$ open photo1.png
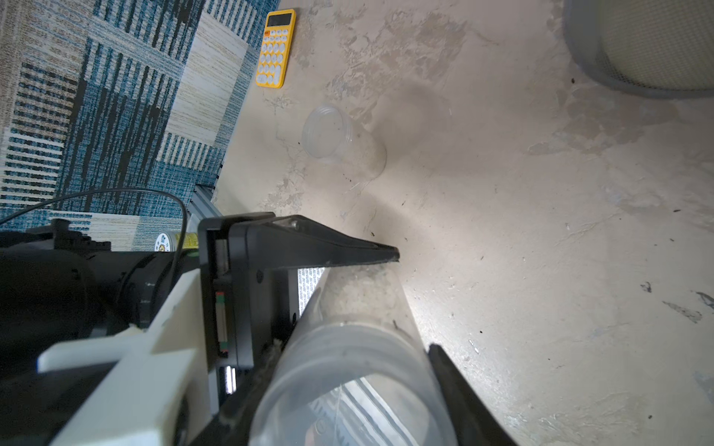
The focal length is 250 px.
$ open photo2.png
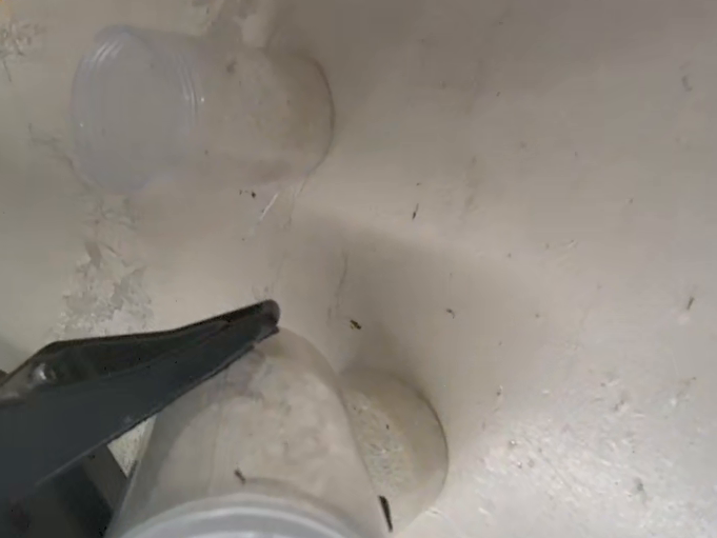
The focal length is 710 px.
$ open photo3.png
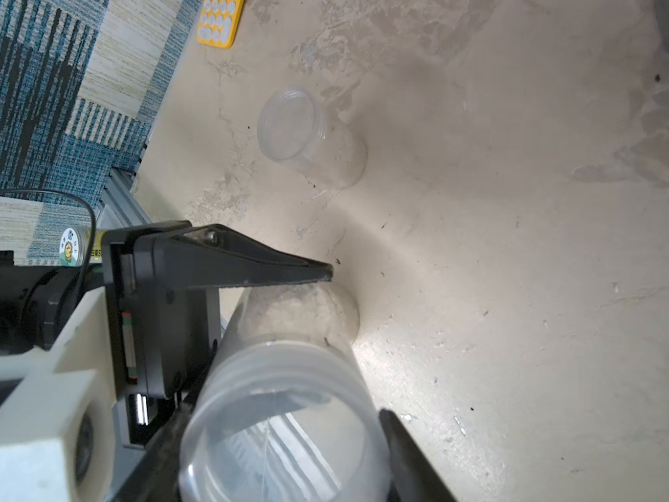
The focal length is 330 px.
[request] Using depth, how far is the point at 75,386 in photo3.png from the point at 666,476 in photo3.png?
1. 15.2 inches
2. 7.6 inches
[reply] 1. 15.2 inches
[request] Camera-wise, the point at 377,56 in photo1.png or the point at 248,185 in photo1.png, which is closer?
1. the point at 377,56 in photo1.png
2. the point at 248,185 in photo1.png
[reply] 1. the point at 377,56 in photo1.png
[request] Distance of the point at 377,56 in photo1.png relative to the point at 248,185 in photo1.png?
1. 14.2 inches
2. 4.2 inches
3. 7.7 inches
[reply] 1. 14.2 inches
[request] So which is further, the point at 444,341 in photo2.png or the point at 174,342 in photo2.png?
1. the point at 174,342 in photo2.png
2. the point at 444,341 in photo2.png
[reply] 2. the point at 444,341 in photo2.png
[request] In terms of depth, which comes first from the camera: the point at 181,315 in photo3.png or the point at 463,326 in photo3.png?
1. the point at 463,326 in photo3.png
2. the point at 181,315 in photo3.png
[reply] 2. the point at 181,315 in photo3.png
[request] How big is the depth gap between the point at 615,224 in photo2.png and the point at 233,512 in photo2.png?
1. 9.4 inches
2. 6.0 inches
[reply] 1. 9.4 inches
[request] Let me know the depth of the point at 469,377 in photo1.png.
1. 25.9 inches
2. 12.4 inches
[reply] 2. 12.4 inches
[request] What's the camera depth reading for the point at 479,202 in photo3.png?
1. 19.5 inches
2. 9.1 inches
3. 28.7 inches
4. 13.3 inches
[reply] 4. 13.3 inches
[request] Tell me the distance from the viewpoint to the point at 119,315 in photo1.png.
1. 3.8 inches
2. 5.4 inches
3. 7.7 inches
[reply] 2. 5.4 inches
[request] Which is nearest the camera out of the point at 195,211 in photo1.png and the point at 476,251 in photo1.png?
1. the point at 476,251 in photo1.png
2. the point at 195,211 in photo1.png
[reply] 1. the point at 476,251 in photo1.png
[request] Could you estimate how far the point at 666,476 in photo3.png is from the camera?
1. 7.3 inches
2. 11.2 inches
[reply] 2. 11.2 inches
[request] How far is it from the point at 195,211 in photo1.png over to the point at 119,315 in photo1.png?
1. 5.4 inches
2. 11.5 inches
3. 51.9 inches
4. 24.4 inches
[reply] 4. 24.4 inches
